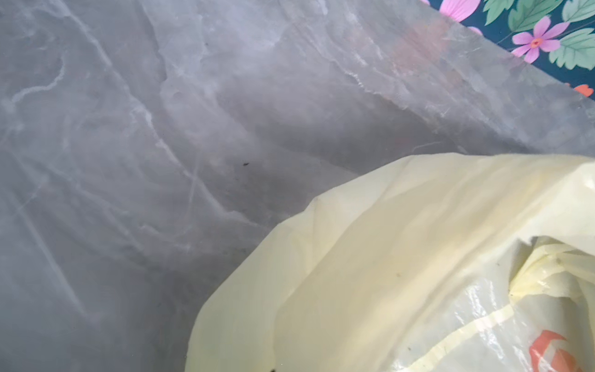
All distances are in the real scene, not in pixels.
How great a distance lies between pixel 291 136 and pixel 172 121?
73mm

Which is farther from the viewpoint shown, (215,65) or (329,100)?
(329,100)

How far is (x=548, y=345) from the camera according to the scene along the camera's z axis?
21.4 cm

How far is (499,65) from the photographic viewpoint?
0.368 meters

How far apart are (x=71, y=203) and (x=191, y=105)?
8.1 centimetres

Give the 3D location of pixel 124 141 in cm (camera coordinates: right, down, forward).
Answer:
(-9.2, -2.2, 16.5)

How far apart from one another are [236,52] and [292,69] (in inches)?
1.62

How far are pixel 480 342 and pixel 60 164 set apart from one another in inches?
10.32

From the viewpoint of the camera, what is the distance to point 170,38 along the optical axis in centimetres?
20.3

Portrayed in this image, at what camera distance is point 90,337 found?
0.126 m

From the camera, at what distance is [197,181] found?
0.563 feet

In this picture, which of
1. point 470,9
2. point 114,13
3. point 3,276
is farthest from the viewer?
point 470,9

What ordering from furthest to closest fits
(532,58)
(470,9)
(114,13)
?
1. (532,58)
2. (470,9)
3. (114,13)

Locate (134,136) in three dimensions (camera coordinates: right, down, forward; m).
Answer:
(-0.088, -0.025, 0.168)

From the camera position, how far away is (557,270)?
22.9 cm

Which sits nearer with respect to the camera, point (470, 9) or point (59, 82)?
point (59, 82)

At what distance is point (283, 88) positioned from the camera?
22.2 cm

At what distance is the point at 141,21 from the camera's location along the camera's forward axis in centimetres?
20.0

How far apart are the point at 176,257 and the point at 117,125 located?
75mm

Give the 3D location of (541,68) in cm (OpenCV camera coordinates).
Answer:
(34.1, -15.1, 44.7)

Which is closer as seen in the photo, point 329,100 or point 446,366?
point 446,366

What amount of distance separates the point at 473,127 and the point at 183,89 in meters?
0.257

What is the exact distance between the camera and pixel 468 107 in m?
0.307
